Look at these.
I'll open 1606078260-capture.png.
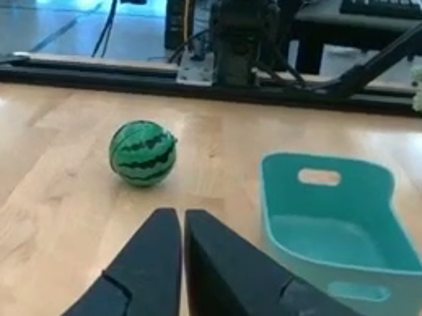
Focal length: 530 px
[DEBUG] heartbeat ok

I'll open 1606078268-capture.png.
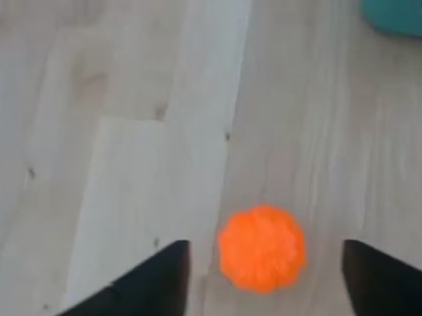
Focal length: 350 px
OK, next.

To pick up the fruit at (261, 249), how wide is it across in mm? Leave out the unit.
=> 48
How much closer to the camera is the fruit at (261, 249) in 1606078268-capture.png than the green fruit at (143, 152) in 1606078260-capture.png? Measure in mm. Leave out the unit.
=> 270
